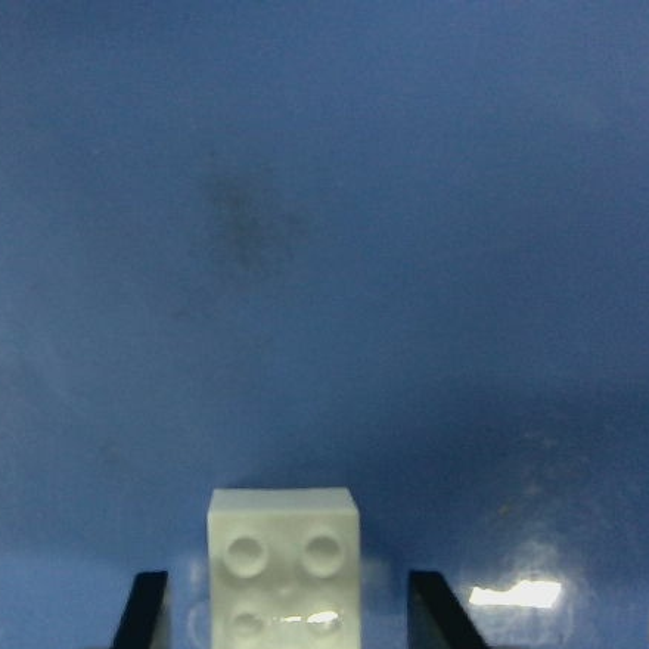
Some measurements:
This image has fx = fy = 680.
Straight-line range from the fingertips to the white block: 2.0 cm.
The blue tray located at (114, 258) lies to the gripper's left.
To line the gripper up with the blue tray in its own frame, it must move 8.0 cm up.
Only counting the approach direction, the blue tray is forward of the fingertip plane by 1.4 cm.
